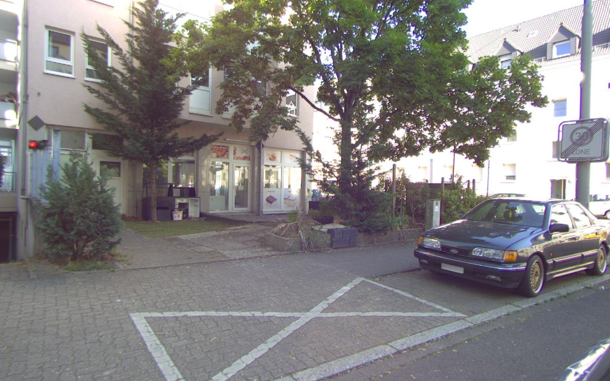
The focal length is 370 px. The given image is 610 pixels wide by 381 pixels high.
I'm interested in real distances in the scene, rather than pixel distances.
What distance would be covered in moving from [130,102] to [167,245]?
5.30m

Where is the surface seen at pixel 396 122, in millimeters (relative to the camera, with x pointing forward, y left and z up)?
(15133, -3725, 2662)

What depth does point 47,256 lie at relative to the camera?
6103 mm

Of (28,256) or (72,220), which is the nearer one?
(72,220)

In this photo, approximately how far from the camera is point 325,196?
8610 mm

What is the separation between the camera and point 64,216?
18.2 ft

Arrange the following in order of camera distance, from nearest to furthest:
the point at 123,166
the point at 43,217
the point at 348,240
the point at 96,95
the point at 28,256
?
the point at 43,217 → the point at 28,256 → the point at 348,240 → the point at 96,95 → the point at 123,166

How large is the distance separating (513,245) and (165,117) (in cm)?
993

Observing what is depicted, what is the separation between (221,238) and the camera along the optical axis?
8.77m

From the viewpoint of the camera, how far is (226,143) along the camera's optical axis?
627 inches

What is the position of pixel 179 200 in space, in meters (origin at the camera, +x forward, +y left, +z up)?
(13.53, 4.73, -0.35)

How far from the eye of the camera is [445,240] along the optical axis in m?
6.01

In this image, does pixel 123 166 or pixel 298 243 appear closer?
pixel 298 243

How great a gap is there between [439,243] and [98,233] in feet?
18.7

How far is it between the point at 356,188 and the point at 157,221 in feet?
22.9

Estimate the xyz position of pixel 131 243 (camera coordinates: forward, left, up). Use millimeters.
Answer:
(8053, 3906, -1140)

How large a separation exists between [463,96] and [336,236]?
25.3 feet

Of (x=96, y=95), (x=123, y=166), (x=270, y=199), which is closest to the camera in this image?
(x=96, y=95)

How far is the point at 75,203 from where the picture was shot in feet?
18.0

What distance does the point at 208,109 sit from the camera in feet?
46.4

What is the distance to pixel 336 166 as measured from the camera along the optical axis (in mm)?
9068

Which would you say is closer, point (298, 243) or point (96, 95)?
point (298, 243)

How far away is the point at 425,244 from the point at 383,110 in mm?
7927
